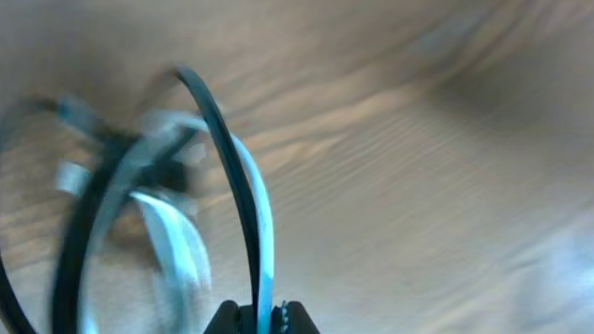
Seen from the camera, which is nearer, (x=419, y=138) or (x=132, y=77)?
(x=132, y=77)

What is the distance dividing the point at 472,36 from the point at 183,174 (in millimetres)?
298

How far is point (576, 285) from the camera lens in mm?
383

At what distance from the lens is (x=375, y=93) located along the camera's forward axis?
0.343m

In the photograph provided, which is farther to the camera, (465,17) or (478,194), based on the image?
(465,17)

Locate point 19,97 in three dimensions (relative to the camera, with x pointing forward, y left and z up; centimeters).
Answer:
(24.7, 18.1, 4.5)

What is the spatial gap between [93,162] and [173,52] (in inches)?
3.85

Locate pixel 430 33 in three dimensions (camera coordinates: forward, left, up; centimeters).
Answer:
(37.6, -11.9, 12.0)

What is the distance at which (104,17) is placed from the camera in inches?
10.85

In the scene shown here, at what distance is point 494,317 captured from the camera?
34.6 cm

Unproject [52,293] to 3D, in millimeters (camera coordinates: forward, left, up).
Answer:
(233, 152, -79)

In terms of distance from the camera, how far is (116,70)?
27.2cm

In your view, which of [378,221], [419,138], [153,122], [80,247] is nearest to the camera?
[80,247]

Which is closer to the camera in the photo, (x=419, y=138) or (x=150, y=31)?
(x=150, y=31)

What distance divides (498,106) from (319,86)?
180mm

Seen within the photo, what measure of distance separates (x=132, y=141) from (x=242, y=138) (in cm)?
7.7

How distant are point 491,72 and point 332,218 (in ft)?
0.712

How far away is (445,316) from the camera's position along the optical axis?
0.330 meters

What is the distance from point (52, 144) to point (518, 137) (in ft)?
1.284

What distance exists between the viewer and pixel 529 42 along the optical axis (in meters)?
0.417

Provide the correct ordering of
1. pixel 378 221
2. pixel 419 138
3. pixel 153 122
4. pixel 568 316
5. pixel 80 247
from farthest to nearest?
1. pixel 568 316
2. pixel 419 138
3. pixel 378 221
4. pixel 153 122
5. pixel 80 247

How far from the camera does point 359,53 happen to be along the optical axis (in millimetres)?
345

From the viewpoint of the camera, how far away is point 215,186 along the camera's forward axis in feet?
0.925
